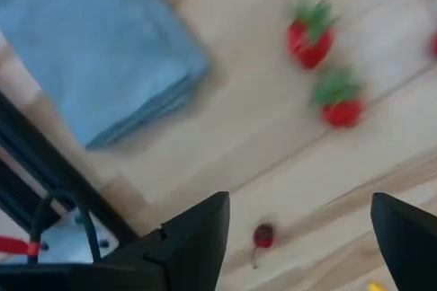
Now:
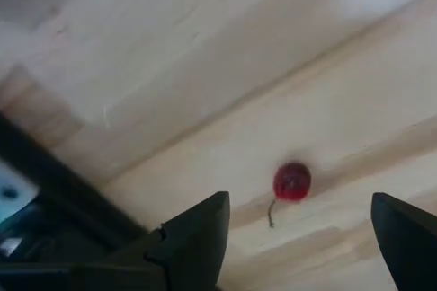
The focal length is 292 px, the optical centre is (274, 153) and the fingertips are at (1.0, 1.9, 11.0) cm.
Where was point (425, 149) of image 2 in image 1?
[342, 213]
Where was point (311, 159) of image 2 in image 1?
[276, 221]
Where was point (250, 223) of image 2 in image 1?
[240, 266]
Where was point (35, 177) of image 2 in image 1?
[118, 235]
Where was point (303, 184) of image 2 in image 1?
[270, 236]
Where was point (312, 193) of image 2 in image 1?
[278, 243]
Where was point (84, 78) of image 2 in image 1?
[153, 179]
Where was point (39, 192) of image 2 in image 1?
[119, 244]
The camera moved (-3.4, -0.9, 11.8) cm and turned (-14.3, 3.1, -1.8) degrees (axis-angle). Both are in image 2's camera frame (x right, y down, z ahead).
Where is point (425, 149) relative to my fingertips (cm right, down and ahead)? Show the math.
In image 1: (342, 213)
Lens distortion: small
With the camera's turn undone = (342, 213) rotated by (14.3, -3.1, 1.8) degrees = (324, 141)
Disparity in x = 324 - 425 = -101 px
Pixels from centre = 324 - 274 = 50 px
Depth = (focal length * move right - pixels from centre * move ahead) / disparity = (292 * (-3.4) - 50 * 11.8) / (-101) = (-992.8 - 590) / (-101) = -1582.8 / (-101) = 15.7 cm
Right of the camera = (x - centre x) * depth / focal length = (425 - 274) * 15.7 / 292 = 8.1 cm
Down from the camera = (y - centre y) * depth / focal length = (149 - 153) * 15.7 / 292 = -0.2 cm
Offset = (right, down, depth) - fingertips = (8.1, -0.2, 15.7) - (1.0, 1.9, 11.0) = (7.1, -2.1, 4.7) cm
Is that point where the fingertips would close? no
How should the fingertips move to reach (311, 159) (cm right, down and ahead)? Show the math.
In image 1: (276, 221)
Lens distortion: small
With the camera's turn undone = (276, 221) rotated by (14.3, -3.1, 1.8) degrees = (259, 147)
Disparity in x = 259 - 311 = -52 px
Pixels from centre = 259 - 274 = -15 px
Depth = (focal length * move right - pixels from centre * move ahead) / disparity = (292 * (-3.4) - (-15) * 11.8) / (-52) = (-992.8 - (-177)) / (-52) = -815.8 / (-52) = 15.7 cm
Right of the camera = (x - centre x) * depth / focal length = (311 - 274) * 15.7 / 292 = 2.0 cm
Down from the camera = (y - centre y) * depth / focal length = (159 - 153) * 15.7 / 292 = 0.3 cm
Offset = (right, down, depth) - fingertips = (2.0, 0.3, 15.7) - (1.0, 1.9, 11.0) = (1.0, -1.6, 4.7) cm
Is that point where the fingertips would close? no
